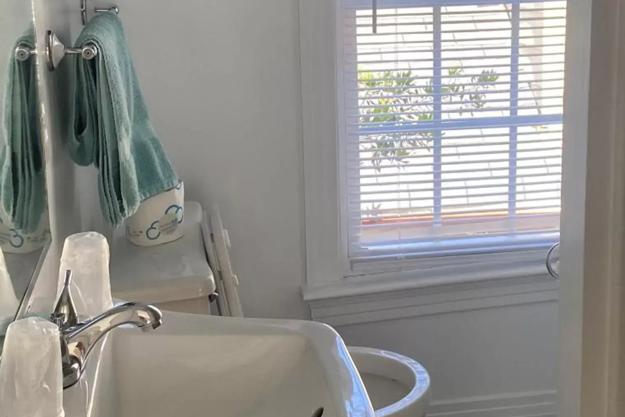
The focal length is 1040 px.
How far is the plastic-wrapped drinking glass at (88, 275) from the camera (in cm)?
147.5
